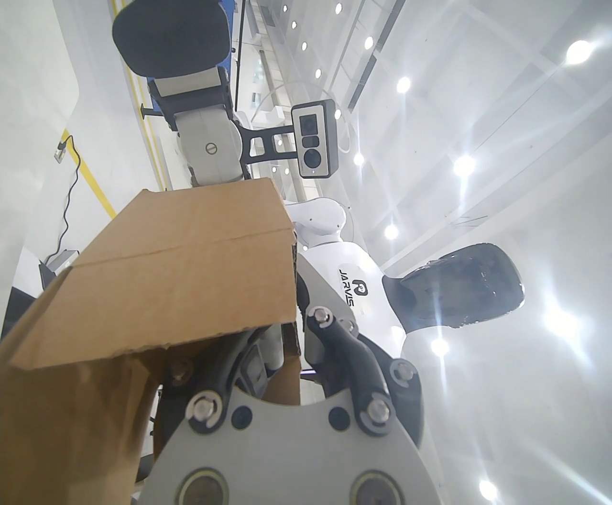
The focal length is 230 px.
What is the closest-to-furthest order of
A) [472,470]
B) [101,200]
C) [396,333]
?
[396,333] < [101,200] < [472,470]

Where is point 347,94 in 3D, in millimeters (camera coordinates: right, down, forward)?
(1284, -3795, 5207)

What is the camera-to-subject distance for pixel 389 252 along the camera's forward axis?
187.81 inches

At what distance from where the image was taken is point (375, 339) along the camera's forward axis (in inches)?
15.83

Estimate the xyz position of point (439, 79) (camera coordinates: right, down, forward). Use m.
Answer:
(2.472, -2.985, 3.627)

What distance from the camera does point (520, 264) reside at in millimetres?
2890

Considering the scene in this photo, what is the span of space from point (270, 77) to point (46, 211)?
708.4 cm

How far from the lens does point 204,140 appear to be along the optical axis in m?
0.173

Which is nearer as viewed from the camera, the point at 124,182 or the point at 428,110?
the point at 124,182

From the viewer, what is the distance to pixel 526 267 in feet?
9.292

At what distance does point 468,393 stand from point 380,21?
6818 millimetres

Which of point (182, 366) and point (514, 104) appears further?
point (514, 104)

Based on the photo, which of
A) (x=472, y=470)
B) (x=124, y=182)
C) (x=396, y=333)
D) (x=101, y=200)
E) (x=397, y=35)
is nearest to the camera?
(x=396, y=333)

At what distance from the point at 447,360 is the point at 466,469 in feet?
5.498

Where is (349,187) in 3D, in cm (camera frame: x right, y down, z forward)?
(139.3, -168.1, 554.1)

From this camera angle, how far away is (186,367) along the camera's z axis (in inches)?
2.87

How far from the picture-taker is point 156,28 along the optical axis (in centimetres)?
10.8

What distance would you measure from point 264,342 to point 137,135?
10.864ft

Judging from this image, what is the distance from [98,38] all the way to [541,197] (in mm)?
4898

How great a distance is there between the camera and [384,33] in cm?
422.9

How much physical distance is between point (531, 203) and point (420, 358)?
290.9cm

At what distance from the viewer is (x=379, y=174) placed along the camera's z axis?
484.4 cm
